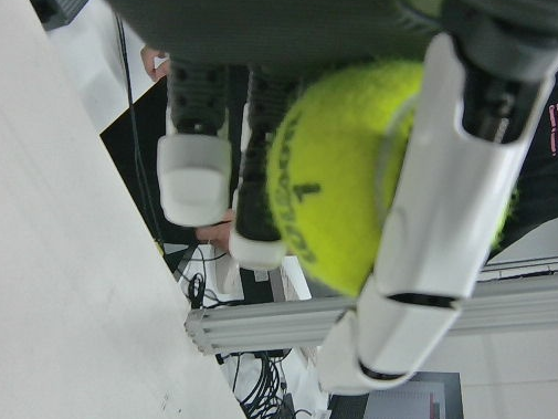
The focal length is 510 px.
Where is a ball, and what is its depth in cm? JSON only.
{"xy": [337, 152], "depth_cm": 10.2}
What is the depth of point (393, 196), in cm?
9.9
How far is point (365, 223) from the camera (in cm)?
10.6
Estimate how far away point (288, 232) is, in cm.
11.3
